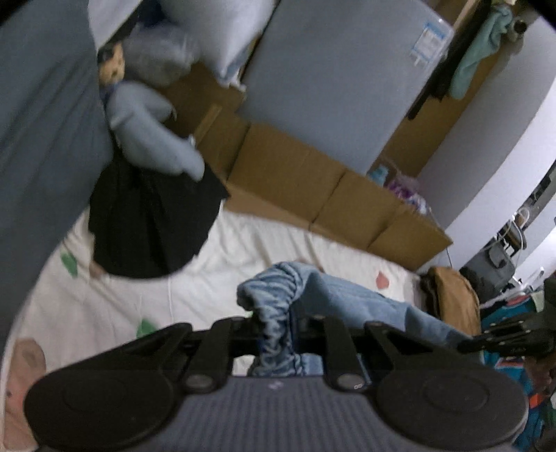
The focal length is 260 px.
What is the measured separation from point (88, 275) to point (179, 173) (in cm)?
24.9

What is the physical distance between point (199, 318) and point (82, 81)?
1.474 ft

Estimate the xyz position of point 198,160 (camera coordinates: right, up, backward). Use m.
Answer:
(-0.161, 0.170, -0.501)

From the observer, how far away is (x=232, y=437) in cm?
4.1

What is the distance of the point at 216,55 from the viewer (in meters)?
0.432

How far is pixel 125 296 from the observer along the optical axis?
1.156 ft

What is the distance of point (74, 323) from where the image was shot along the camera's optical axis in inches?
11.32

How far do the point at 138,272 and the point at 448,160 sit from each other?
3.084 feet

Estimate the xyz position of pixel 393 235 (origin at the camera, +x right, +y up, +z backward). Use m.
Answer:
(0.336, 0.022, -0.697)

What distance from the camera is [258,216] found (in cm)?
65.1

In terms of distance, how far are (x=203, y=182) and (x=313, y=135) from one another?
0.306m

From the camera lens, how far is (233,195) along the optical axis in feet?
2.215

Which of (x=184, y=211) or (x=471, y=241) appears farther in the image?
(x=471, y=241)

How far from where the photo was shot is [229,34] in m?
0.405

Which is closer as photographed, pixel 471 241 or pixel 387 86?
pixel 387 86

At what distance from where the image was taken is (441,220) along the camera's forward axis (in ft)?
2.279

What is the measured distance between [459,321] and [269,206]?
0.629 m

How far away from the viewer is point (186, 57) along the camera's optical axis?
0.419m

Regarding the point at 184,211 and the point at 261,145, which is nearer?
the point at 184,211

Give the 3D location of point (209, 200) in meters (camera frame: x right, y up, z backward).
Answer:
(-0.130, 0.083, -0.493)

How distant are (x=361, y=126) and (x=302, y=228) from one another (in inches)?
12.46
